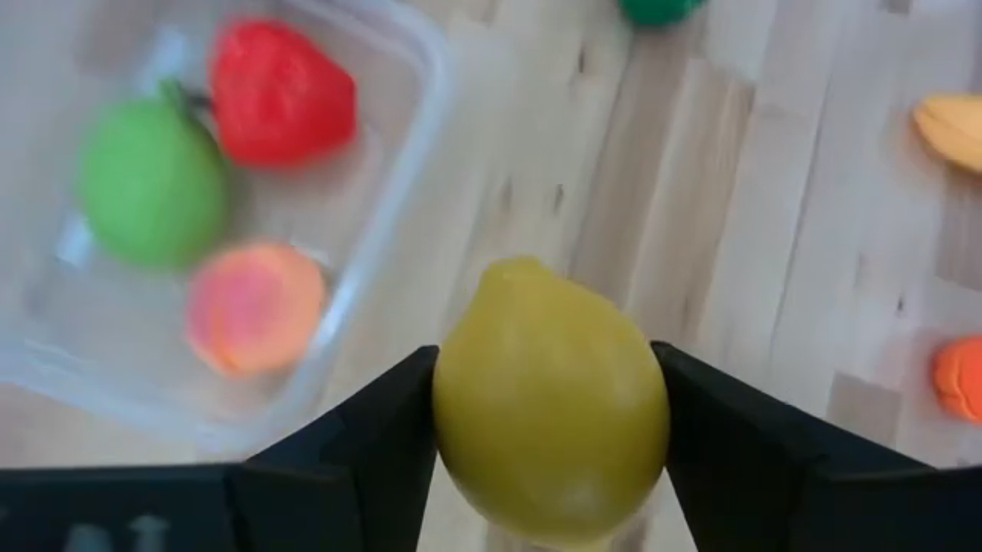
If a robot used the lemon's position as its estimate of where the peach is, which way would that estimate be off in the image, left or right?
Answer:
right
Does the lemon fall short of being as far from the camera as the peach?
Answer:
yes
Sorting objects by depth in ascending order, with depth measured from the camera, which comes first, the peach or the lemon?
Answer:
the lemon
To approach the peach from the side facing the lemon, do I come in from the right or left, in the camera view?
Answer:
right
